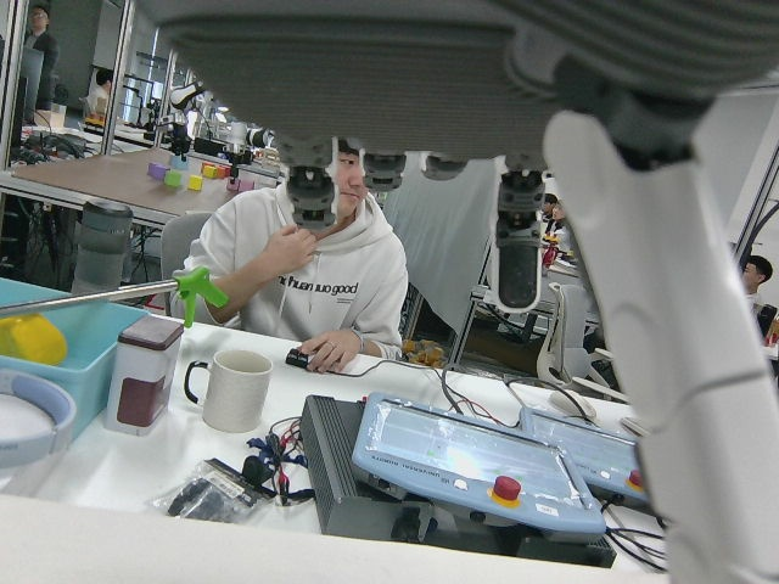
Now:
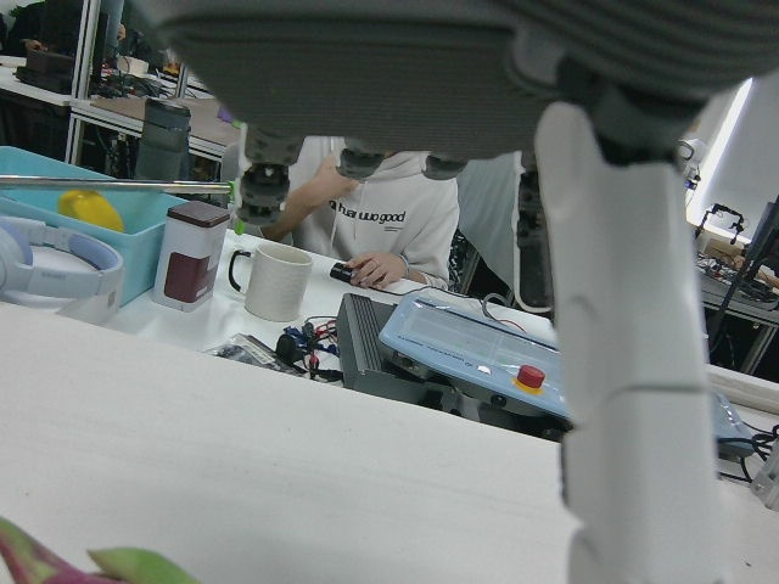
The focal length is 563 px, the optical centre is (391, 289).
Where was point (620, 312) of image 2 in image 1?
moved
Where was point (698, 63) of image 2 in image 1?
on the gripper
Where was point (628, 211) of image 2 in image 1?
moved
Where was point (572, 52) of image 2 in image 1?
on the gripper
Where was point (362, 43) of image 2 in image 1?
on the gripper
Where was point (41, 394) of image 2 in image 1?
out of view
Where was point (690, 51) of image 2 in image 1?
on the gripper
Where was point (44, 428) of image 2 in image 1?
out of view
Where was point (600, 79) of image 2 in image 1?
on the gripper
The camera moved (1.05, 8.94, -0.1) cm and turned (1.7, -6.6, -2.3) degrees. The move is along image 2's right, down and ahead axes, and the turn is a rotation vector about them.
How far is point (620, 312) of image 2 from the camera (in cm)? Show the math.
Match in image 1: it moved, so can't triangulate
Estimated depth: about 6.8 cm
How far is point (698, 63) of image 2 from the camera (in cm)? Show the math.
Match in image 1: it moves with the camera, so can't triangulate
Estimated depth: about 5.9 cm
